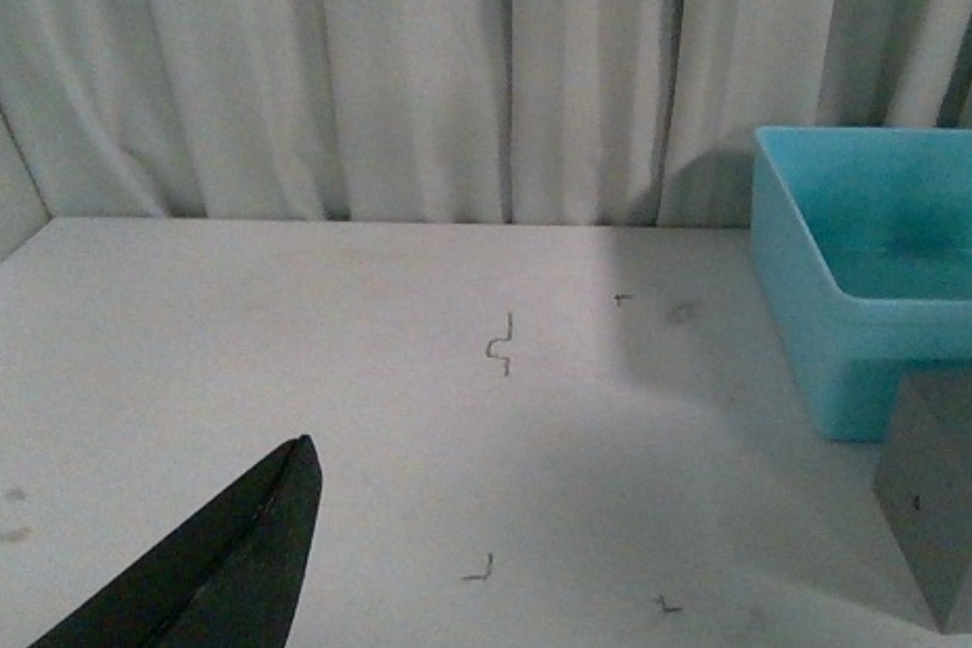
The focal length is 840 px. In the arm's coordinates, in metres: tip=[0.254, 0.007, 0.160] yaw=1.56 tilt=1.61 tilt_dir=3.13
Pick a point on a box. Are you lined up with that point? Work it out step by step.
Box: pixel (881, 320)
Where the gripper would land, going straight down: below the image
Error right in the image ≈ 0.157 m
Error up in the image ≈ 0.285 m
Image right, in the arm's axes = (cos(yaw), sin(yaw)) = (cos(1.56), sin(1.56)) = (0.011, 1.000)
Image up, in the arm's axes = (-sin(yaw), cos(yaw)) = (-1.000, 0.011)
Move = error right × image right + error up × image up = 0.157 × (0.011, 1.000) + 0.285 × (-1.000, 0.011) = (-0.283, 0.160) m
New position = tip + move = (0.254, 0.007) + (-0.283, 0.160) = (-0.029, 0.167) m
Length of the move = √((-0.283)² + 0.160²) = 0.325 m
Lined up (within 0.02 m)? 0.325 ≥ 0.02, so no
